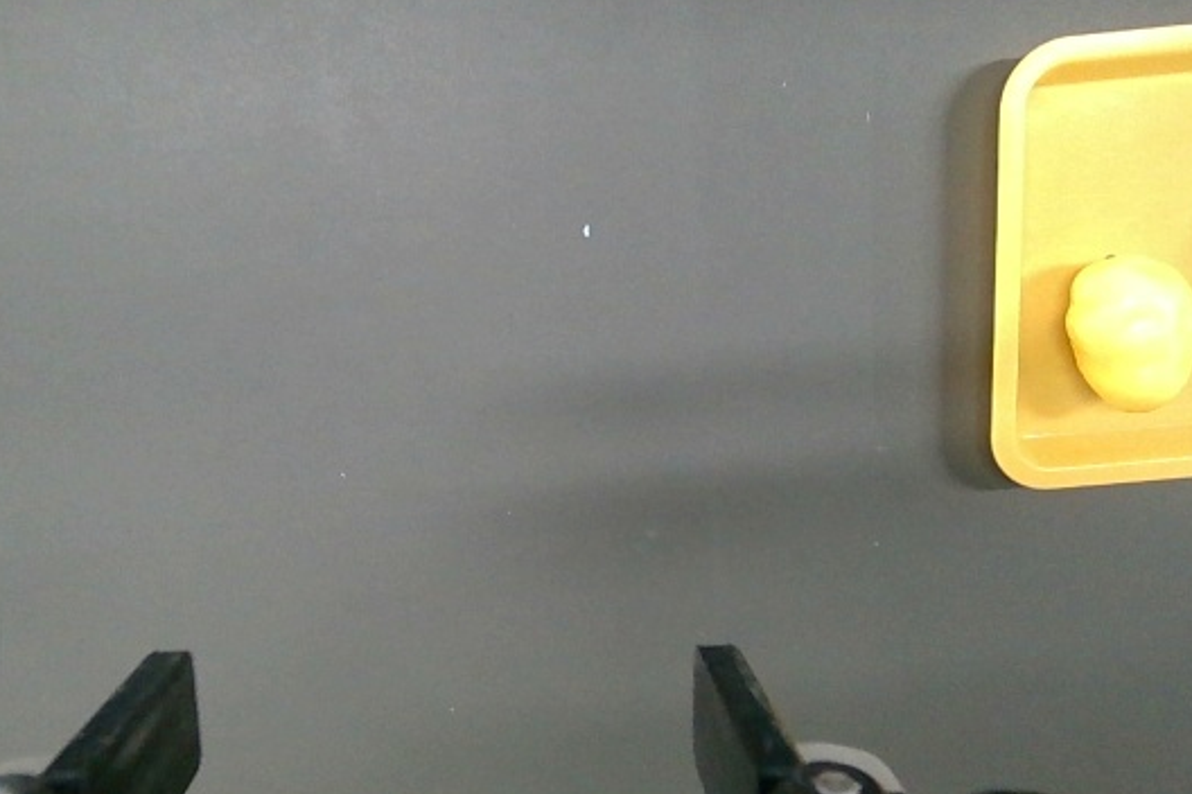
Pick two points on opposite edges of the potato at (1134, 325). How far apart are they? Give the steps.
Physical size: about 9.1 cm
Edge pixels: (1134, 256), (1134, 411)
Size in the image = 411 - 256 = 155 px
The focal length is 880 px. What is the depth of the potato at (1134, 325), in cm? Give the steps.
Depth = focal length * physical size / size in the image = 880 * 9.1 / 155 = 51.7 cm
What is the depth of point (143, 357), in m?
0.555
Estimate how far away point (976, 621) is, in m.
0.587
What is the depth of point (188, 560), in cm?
58.5
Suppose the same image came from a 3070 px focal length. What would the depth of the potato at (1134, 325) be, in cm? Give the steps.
Depth = focal length * physical size / size in the image = 3070 * 9.1 / 155 = 180.2 cm
